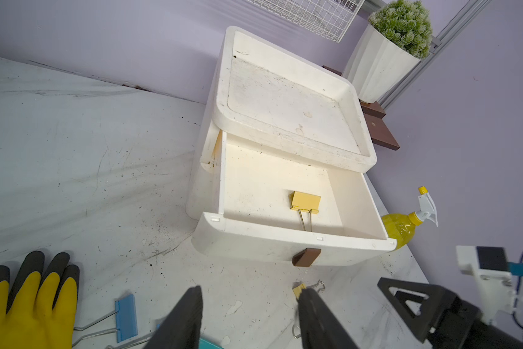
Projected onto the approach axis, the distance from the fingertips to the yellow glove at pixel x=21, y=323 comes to 8.6cm.
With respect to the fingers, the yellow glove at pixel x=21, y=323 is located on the left.
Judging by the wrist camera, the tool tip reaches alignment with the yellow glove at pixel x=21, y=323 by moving down.
